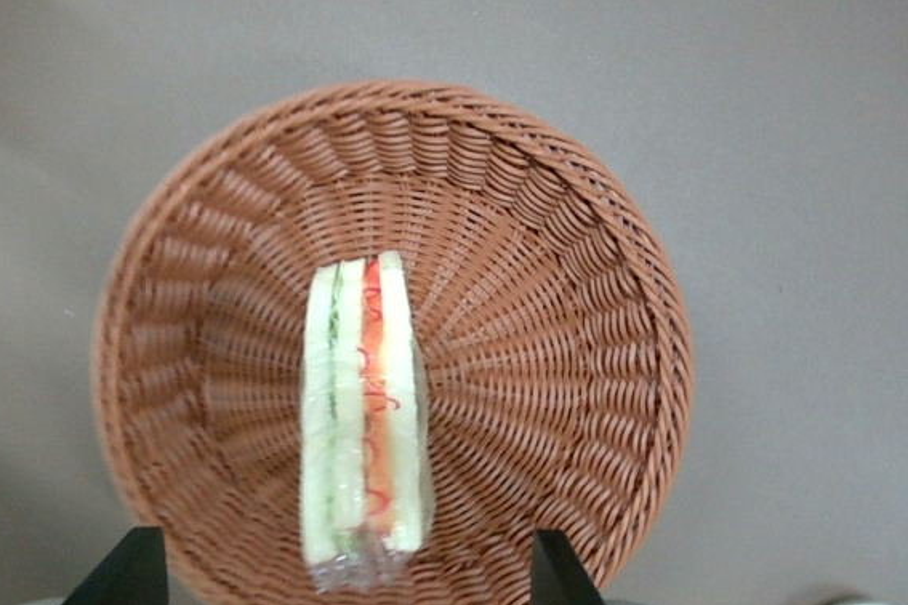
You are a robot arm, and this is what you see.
Test: the sandwich at column 364, row 423 width greater than 1 inch?
Yes
Which would the camera see as farther away: the basket at column 586, row 268 or the sandwich at column 364, row 423? Tell me briefly.
The basket, I'd say.
Measure the sandwich at column 364, row 423 for me, longest side. (Unit: inches) Tell me briefly.
around 6.0 inches
